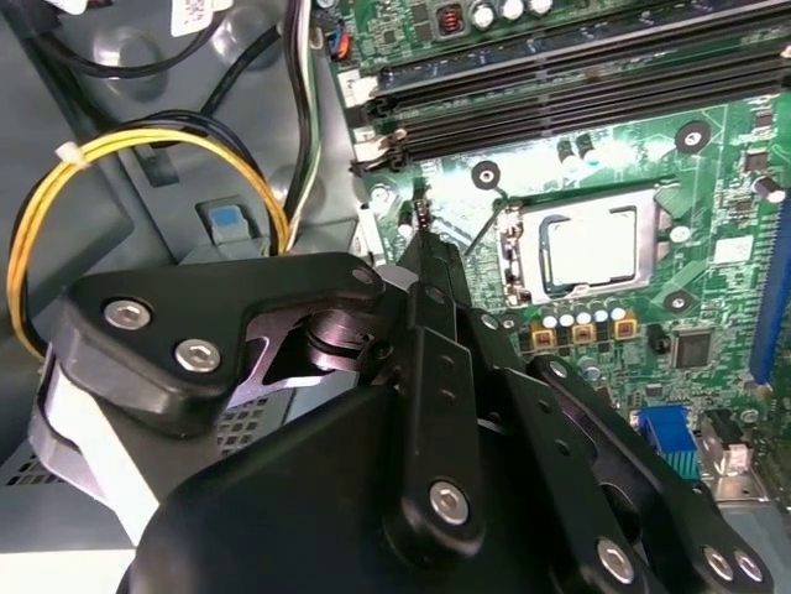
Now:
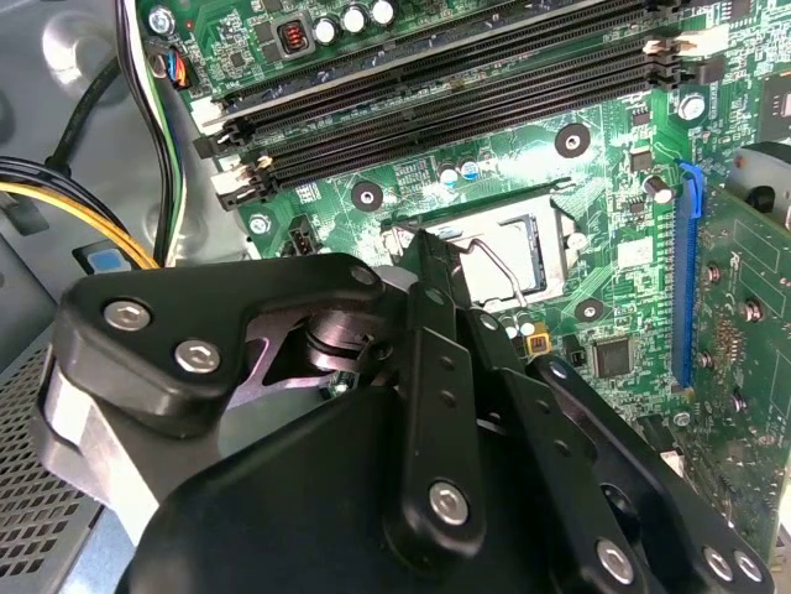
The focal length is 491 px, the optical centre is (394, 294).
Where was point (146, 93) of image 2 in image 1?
[301, 63]
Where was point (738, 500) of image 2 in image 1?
out of view
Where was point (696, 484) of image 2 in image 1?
[760, 478]
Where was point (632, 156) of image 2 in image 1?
[748, 156]
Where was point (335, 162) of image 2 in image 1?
[464, 140]
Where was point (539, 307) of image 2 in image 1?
[630, 294]
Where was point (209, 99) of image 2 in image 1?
[356, 72]
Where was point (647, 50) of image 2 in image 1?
[785, 54]
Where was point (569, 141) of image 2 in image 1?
[689, 137]
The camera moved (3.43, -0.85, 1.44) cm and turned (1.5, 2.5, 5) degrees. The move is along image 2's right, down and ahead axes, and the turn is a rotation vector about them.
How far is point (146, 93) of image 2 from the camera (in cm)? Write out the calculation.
Match in image 1: (301, 63)
Lens distortion: small
Corrected for the turn = (301, 63) rotated by (-1.5, -2.5, -5) degrees = (261, 86)
Parallax in x = 261 − 146 = 115 px
Pixels from centre = 261 − 394 = -133 px
Depth = (focal length × move right − pixels from centre × move ahead) / parallax = (491 × 3.43 − (-133) × 1.44) / 115 = (1684.13 − (-191.52)) / 115 = 1875.65 / 115 = 16.3 cm
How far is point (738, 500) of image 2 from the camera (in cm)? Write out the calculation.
Match in image 1: out of view, so can't triangulate
Estimated depth ≈ 19.2 cm
